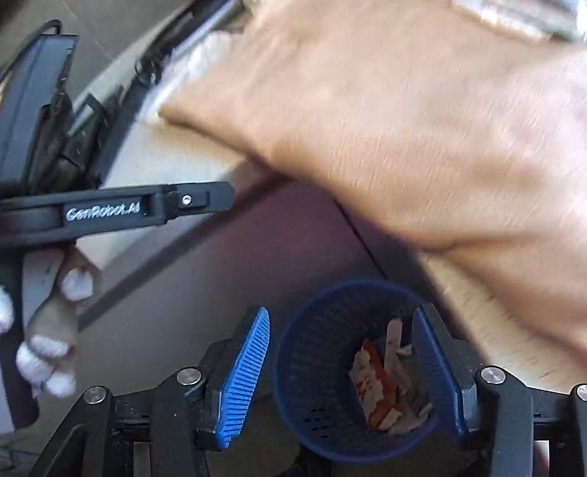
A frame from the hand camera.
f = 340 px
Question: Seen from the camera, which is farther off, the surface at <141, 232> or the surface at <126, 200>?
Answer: the surface at <141, 232>

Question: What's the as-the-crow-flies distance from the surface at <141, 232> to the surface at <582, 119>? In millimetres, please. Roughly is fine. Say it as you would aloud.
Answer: three hundred forty-nine millimetres

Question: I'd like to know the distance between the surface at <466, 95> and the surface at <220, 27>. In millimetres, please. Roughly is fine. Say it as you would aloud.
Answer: four hundred forty millimetres

